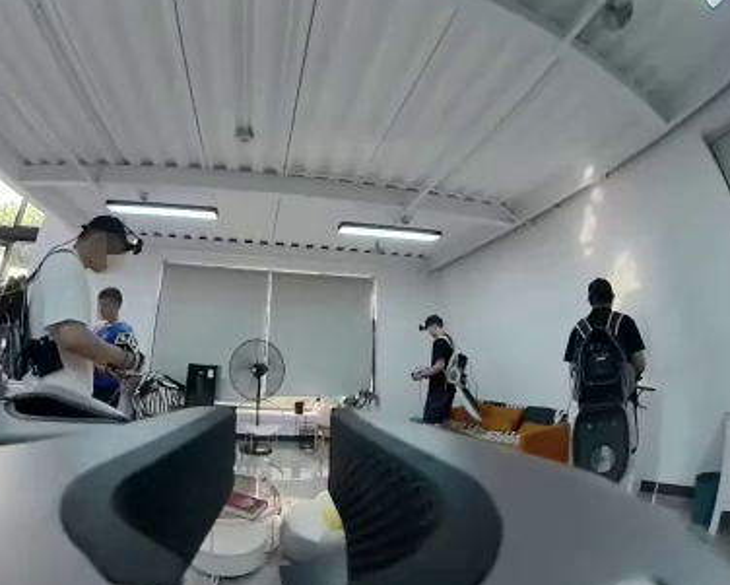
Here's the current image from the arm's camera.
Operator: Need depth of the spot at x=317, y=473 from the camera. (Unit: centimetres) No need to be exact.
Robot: 281 cm
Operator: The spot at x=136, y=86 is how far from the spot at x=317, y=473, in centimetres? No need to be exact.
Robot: 371 cm
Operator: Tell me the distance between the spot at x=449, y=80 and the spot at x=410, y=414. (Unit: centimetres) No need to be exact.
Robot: 421 cm
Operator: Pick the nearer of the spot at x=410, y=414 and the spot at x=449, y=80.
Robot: the spot at x=449, y=80
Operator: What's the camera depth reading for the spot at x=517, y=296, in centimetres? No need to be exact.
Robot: 345 cm
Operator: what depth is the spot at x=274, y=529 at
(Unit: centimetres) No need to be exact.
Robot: 148 cm
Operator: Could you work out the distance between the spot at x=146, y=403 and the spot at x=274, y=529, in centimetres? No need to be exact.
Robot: 255 cm
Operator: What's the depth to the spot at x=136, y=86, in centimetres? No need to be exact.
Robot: 122 cm
